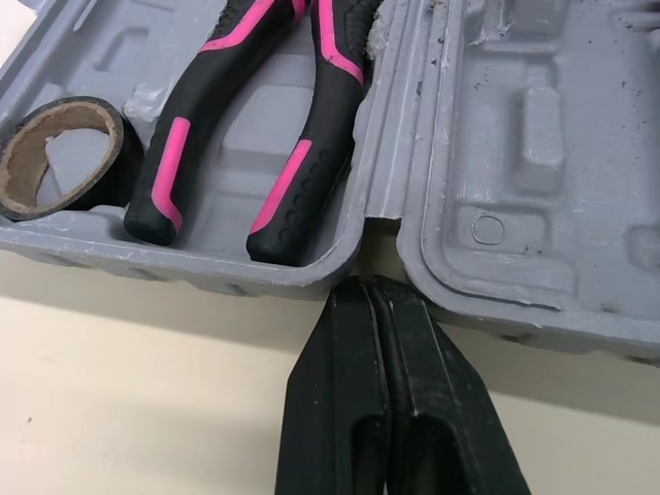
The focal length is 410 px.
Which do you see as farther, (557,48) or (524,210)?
(557,48)

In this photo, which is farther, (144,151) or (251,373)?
(144,151)

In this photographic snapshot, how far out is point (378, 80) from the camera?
10.2cm

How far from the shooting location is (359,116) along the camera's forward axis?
0.336 feet

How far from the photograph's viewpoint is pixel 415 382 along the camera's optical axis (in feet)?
0.202

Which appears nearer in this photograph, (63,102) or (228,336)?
(228,336)

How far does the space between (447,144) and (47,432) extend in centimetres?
11.7

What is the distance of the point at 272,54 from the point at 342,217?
7.8 centimetres

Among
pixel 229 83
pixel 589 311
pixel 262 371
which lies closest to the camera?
pixel 589 311

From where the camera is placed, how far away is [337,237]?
0.275ft

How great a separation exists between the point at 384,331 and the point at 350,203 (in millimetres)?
28

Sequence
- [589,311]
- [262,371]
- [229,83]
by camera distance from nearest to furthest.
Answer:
1. [589,311]
2. [262,371]
3. [229,83]

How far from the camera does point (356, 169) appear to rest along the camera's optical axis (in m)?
0.093

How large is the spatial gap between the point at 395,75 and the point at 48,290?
112mm

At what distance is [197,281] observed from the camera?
0.096 metres

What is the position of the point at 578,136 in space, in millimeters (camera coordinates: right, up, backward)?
(64, 29, -106)

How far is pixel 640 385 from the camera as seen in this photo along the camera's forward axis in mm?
85

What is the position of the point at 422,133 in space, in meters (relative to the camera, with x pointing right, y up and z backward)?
(0.020, 0.026, -0.093)

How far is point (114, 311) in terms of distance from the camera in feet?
0.358

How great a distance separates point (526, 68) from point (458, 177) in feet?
0.149

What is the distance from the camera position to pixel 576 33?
0.121 m

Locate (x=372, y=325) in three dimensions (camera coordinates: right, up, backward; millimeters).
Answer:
(8, -15, -77)

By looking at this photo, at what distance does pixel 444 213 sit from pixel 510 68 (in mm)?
65
